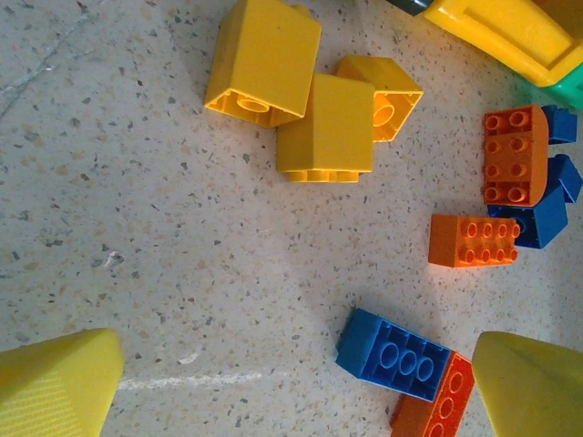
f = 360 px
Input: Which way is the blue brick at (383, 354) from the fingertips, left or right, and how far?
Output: Right 47 millimeters.
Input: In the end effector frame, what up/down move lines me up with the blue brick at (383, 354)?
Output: Down 78 millimeters.
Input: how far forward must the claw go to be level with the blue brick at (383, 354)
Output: 69 millimeters.
